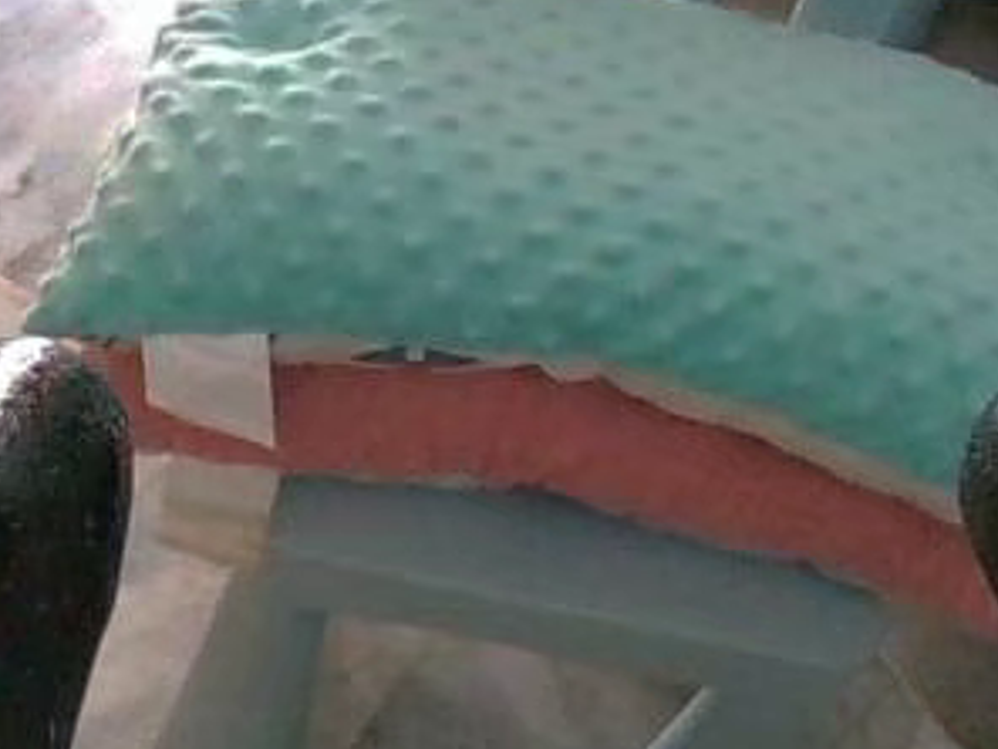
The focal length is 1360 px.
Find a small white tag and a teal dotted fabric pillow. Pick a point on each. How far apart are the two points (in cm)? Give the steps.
Small white tag: pixel (207, 382), depth ≈ 52.9 cm
Teal dotted fabric pillow: pixel (386, 146), depth ≈ 52.5 cm
Difference in the image plane ≈ 11.5 cm
Depth difference = 52.9 − 52.5 = 0.4 cm
Total distance = √(difference in the image plane² + depth difference²) = √(11.5² + 0.4²) = 11.5 cm
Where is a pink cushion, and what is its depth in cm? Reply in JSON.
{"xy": [588, 443], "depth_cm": 56.9}
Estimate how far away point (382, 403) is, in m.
0.553
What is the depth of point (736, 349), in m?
0.517
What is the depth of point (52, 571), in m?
0.083
